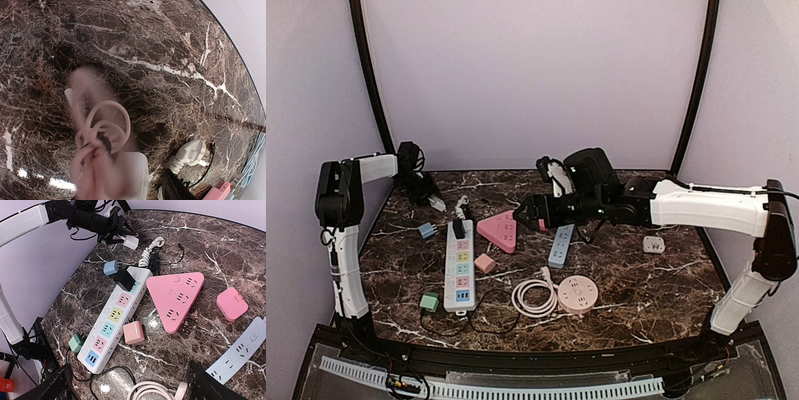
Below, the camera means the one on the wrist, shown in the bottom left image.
Measured from the camera, the power strip at (x=109, y=325) is 345 mm away.
Between the spot at pixel (x=36, y=240) and the triangular socket at (x=178, y=297), the one more in the foreground is the triangular socket at (x=178, y=297).
Looking through the camera, the spot at pixel (x=96, y=365) is about 310 mm away.
In this photo, of the spot at pixel (x=51, y=322) and the spot at pixel (x=14, y=348), the more distant one is the spot at pixel (x=51, y=322).
The camera sees the spot at pixel (x=46, y=377) at a depth of 396 mm.
